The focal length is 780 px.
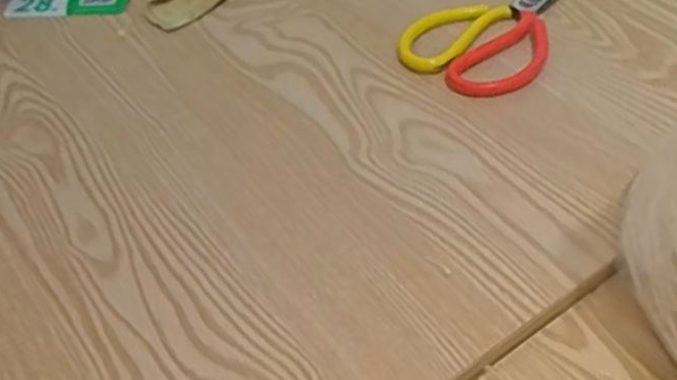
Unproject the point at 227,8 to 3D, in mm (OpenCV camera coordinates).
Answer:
(-96, -157, 671)

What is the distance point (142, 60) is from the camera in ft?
2.06

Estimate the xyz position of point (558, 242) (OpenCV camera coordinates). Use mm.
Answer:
(128, 30, 453)

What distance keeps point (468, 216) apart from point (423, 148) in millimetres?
69

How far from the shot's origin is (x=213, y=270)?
0.46 meters

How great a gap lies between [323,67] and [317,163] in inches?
4.36

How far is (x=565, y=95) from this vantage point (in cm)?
54.3

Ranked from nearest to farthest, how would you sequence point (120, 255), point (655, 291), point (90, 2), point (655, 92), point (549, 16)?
point (655, 291)
point (120, 255)
point (655, 92)
point (549, 16)
point (90, 2)

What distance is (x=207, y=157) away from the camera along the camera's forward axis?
0.53 metres

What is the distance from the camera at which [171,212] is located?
498 mm

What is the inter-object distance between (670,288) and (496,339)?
0.296 feet

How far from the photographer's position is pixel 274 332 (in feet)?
1.41

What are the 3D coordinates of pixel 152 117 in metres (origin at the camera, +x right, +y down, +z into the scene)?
(-0.135, -0.053, 0.571)

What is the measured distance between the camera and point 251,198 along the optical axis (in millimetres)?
495

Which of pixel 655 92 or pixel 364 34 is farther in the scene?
pixel 364 34

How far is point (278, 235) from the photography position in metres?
0.48

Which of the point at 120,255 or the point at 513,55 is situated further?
the point at 513,55

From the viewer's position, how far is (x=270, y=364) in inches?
16.33

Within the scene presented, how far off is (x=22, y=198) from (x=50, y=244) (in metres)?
0.05

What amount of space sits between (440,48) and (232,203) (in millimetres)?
212

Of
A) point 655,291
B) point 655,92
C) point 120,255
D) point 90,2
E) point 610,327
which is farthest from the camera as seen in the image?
point 90,2

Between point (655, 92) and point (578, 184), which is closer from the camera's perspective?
point (578, 184)

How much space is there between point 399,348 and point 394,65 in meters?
0.25
